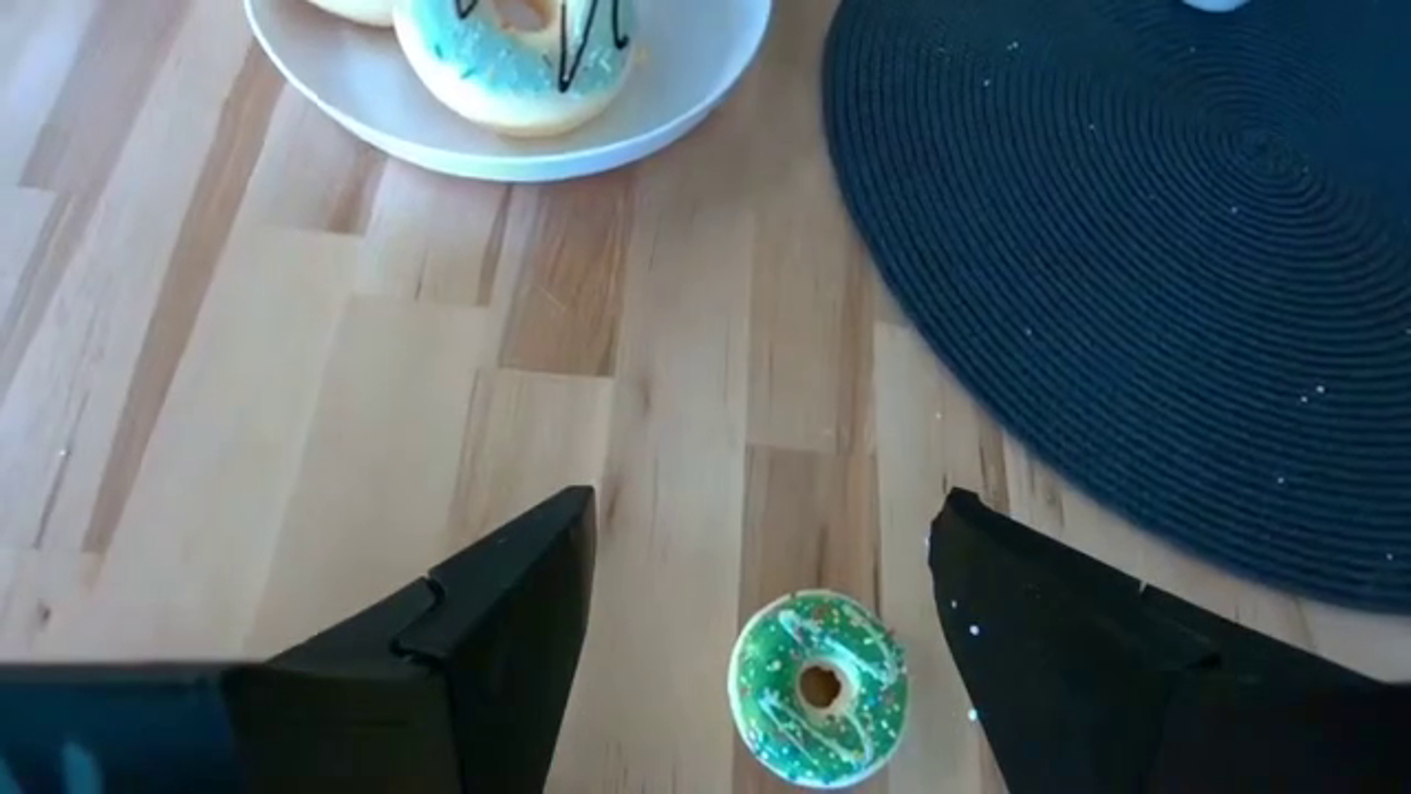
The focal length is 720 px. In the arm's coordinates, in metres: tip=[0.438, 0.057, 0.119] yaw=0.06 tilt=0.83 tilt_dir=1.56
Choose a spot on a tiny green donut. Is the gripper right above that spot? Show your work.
Tiny green donut: pixel (819, 684)
Going straight down, the gripper lands at: (716, 644)
Offset right in the picture: about 0.028 m
Offset up in the picture: about -0.012 m
Picture right, in the arm's axes = (cos(yaw), sin(yaw)) = (cos(0.06), sin(0.06)) = (0.998, 0.060)
Picture up, in the arm's axes = (-sin(yaw), cos(yaw)) = (-0.060, 0.998)
Move = offset right * picture right + offset up * picture up = 0.028 * (0.998, 0.060) + (-0.012) * (-0.060, 0.998) = (0.029, -0.010) m
Goal = tip + move = (0.438, 0.057) + (0.029, -0.010) = (0.467, 0.047) m
Distance to move = sqrt(0.029^2 + (-0.010)^2) = 0.031 m
Lined up (within 0.02 m)? 0.031 >= 0.02, so no
